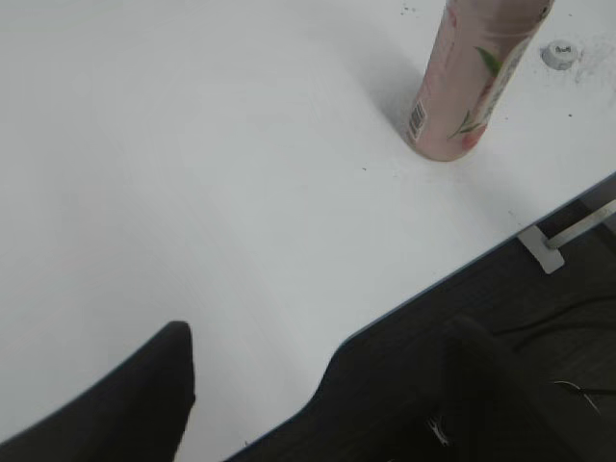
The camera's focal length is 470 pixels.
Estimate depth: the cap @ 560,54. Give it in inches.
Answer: About 17.2 inches.
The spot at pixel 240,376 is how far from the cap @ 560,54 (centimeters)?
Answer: Roughly 39.4 centimeters in a straight line.
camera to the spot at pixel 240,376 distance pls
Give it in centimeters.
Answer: 29.9 centimeters, roughly.
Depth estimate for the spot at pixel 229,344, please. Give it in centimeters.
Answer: Its depth is about 30.8 centimeters.
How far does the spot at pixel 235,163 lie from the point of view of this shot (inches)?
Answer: Maybe 14.9 inches.
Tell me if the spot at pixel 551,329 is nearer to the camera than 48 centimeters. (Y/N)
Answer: N.
